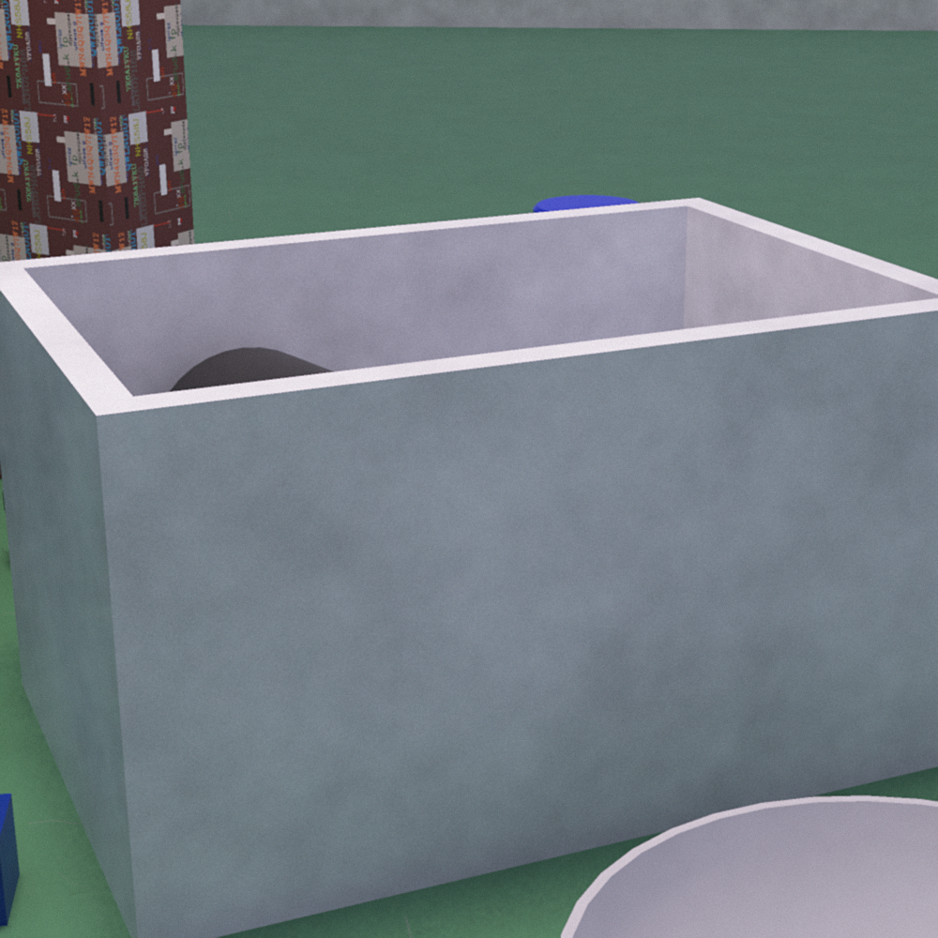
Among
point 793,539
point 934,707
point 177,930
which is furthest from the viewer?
point 934,707

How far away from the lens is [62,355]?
0.543 metres

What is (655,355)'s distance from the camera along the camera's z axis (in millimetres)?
550

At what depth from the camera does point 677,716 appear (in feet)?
1.954

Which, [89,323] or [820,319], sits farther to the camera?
[89,323]

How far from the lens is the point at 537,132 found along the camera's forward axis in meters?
2.033

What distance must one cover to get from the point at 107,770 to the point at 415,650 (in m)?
0.101

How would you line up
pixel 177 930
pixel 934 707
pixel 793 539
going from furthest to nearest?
pixel 934 707
pixel 793 539
pixel 177 930

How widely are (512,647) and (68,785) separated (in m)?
0.178

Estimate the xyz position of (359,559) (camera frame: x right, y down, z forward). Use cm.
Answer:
(-3.2, 2.7, 53.1)

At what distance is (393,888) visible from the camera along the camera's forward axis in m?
0.572

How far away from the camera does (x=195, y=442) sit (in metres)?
0.500

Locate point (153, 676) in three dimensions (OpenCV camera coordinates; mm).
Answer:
(-90, 59, 517)

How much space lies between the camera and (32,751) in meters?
0.664

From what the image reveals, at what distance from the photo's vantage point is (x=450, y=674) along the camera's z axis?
556 millimetres

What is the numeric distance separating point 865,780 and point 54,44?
493 millimetres

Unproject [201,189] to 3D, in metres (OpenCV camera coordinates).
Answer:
(-0.254, -0.265, 1.719)

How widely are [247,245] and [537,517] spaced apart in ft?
0.654

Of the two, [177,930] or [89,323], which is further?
[89,323]

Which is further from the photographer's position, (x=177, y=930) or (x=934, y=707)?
(x=934, y=707)

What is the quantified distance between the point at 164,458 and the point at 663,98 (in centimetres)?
187.4

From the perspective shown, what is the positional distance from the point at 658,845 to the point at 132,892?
159 millimetres

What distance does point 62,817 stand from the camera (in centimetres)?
62.0
